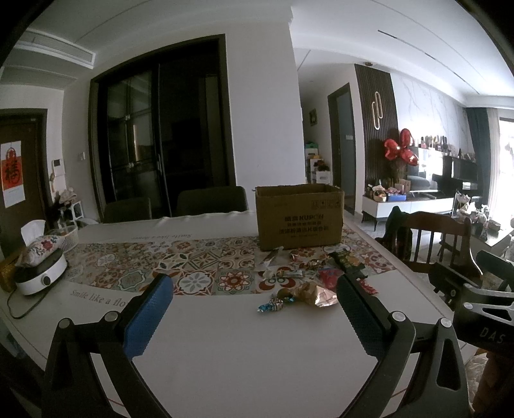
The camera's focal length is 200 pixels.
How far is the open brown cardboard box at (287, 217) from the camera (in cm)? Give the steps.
Real size ~ 23.2 cm
Edge pixels: (256, 219), (343, 214)
Size in the image = sqrt((343 - 256)**2 + (219 - 214)**2) = 87 px
Depth = focal length * real size / size in the image = 200 * 23.2 / 87 = 53.3 cm
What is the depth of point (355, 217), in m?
2.729
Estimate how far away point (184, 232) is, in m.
0.718
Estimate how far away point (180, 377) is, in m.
0.192
